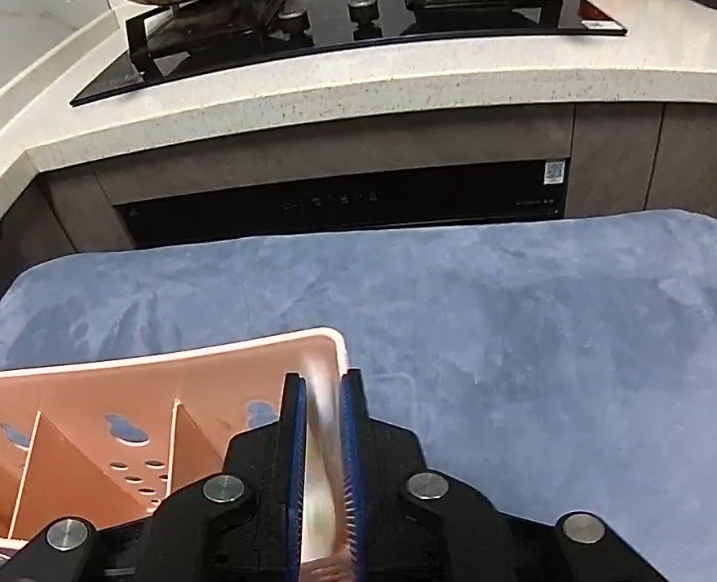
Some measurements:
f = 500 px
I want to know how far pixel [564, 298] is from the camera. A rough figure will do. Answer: About 32cm
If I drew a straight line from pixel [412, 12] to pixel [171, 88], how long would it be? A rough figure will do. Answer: About 34cm
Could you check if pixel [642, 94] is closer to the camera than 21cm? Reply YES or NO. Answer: NO
